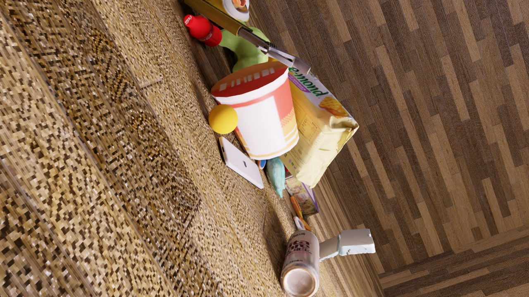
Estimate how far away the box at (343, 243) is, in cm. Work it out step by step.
Opposite edges: (319, 247), (373, 238)
True span ≈ 11.5 cm
Span in the image = √((373 - 319)² + (247 - 238)²) = 55 px
Focal length ≈ 380 px
Depth = focal length × true span / span in the image = 380 × 11.5 / 55 = 79.5 cm
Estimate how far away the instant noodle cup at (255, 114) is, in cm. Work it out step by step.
Opposite edges: (240, 69), (290, 150)
True span ≈ 15.3 cm
Span in the image = √((290 - 240)² + (150 - 69)²) = 95 px
Depth = focal length × true span / span in the image = 380 × 15.3 / 95 = 61.2 cm
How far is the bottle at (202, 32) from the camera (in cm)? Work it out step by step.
Opposite edges: (183, 18), (221, 40)
True span ≈ 7.1 cm
Span in the image = √((221 - 183)² + (40 - 18)²) = 44 px
Depth = focal length × true span / span in the image = 380 × 7.1 / 44 = 61.3 cm
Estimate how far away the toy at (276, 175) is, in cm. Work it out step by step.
Opposite edges: (275, 157), (281, 198)
True span ≈ 8.0 cm
Span in the image = √((281 - 275)² + (198 - 157)²) = 41 px
Depth = focal length × true span / span in the image = 380 × 8.0 / 41 = 74.1 cm
